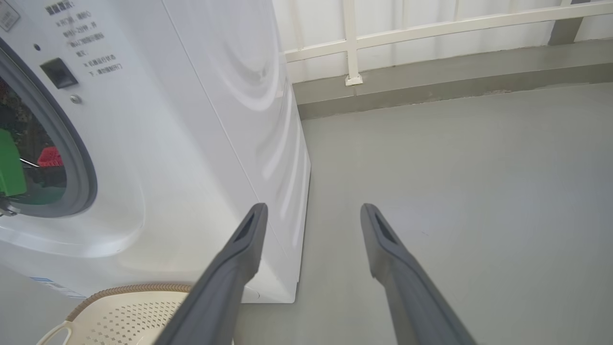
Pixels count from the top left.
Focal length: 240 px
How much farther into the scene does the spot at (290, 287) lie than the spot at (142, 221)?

12.5 centimetres.

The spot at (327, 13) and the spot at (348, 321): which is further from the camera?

The spot at (327, 13).

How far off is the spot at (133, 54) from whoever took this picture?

14.4 centimetres.

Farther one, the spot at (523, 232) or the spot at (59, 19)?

The spot at (523, 232).

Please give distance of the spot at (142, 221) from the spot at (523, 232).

64.8 centimetres.

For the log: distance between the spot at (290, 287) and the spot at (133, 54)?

38.3 centimetres.

